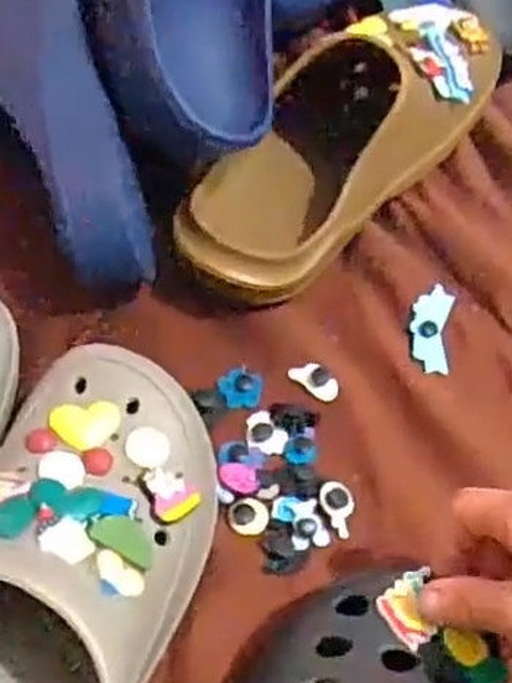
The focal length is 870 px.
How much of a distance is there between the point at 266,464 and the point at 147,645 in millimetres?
141

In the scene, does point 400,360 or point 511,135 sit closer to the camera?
point 400,360

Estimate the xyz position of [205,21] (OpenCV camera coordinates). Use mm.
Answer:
(-30, -182, 518)

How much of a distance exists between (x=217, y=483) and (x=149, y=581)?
0.090 meters

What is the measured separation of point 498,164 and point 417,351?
0.599 feet

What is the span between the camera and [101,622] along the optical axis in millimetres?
332

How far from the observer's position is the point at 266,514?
457mm

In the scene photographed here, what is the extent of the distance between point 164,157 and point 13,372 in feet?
0.526

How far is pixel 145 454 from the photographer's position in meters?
0.410

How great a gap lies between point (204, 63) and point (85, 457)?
248 millimetres

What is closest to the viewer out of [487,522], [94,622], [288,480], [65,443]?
[94,622]

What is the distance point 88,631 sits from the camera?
324 mm

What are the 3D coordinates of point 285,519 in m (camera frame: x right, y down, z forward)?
(0.016, 0.095, 0.457)

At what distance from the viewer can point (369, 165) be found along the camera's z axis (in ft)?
1.774

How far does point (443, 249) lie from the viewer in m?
0.592

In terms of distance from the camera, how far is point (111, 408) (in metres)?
0.422

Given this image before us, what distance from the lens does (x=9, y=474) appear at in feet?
1.263

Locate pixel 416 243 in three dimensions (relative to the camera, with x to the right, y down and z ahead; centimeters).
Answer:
(10.5, -6.3, 59.0)

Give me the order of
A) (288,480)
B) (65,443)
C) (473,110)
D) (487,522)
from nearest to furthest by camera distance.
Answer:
1. (487,522)
2. (65,443)
3. (288,480)
4. (473,110)

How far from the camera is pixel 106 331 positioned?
527 mm

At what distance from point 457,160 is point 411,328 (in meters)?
0.159

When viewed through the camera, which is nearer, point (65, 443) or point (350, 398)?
point (65, 443)
